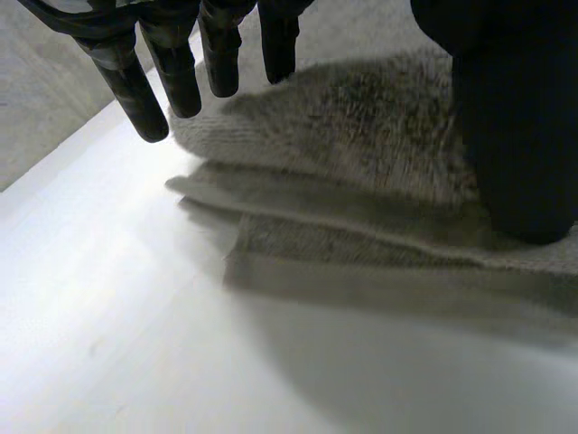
Question: Tell me how far it is between pixel column 51, row 42 and pixel column 84, row 272. [cm] Just the number.
Answer: 48.7

Question: Out of pixel column 153, row 298 and pixel column 84, row 272, which one is the farther away?
Answer: pixel column 84, row 272

Question: distance from pixel column 153, row 298 to pixel column 186, row 169 in cm? Just the number.
Answer: 11.6

Question: Please determine how far apart pixel column 327, row 376 and pixel column 381, row 403 are. [cm] Just the number.
Answer: 2.3

